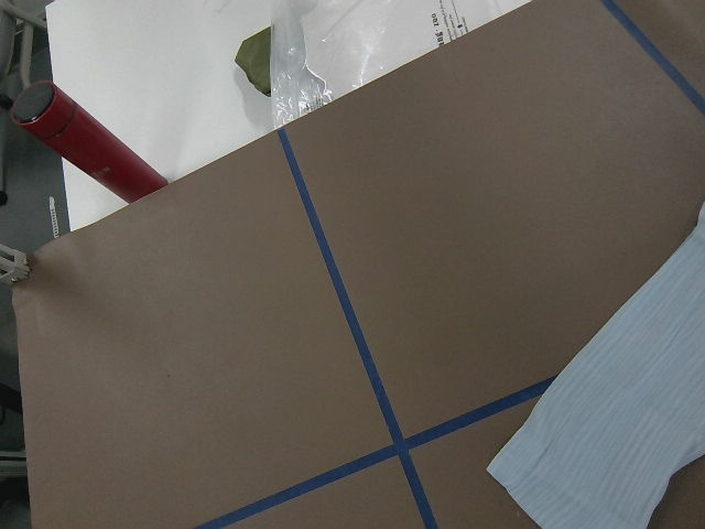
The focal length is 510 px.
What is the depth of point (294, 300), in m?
0.546
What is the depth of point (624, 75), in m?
0.535
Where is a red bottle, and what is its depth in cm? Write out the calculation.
Pixel: (42, 109)
Edges: (73, 163), (104, 126)
Size in the image = √((104 − 73)² + (163 − 126)²) = 48 px
Real size ≈ 6.1 cm
Distance = focal length × real size ÷ size in the image = 510 × 6.1 ÷ 48 = 64.8 cm
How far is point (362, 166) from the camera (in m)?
0.583
